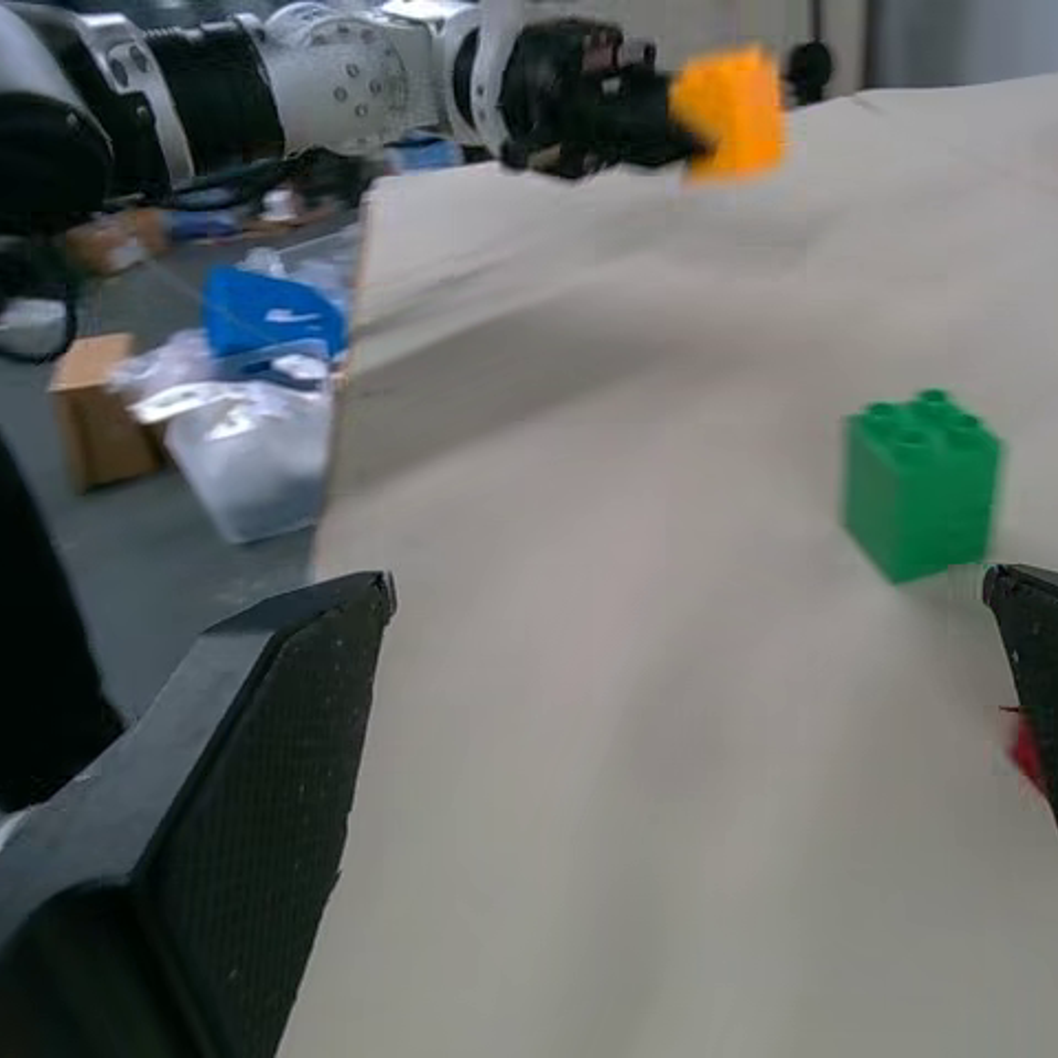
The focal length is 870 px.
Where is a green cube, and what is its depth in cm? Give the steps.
Position in the image: (922, 461)
Endpoints: (917, 575), (926, 390)
Size in the image = √((926 - 917)² + (575 - 390)²) = 185 px
True size ≈ 5.2 cm
Depth = focal length · true size / size in the image = 870 · 5.2 / 185 = 24.5 cm
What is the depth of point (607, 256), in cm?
47.5
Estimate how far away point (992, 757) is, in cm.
19.1
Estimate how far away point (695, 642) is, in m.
0.231
